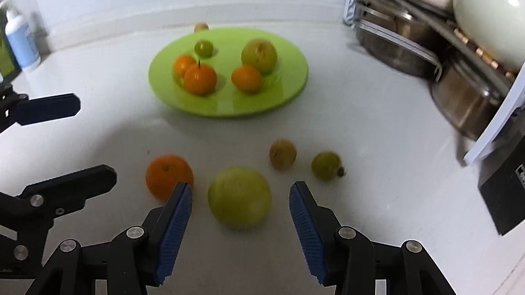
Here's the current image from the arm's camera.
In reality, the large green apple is 1.9 in wide.
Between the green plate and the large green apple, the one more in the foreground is the large green apple.
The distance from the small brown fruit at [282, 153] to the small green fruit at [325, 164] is 1.6 in.
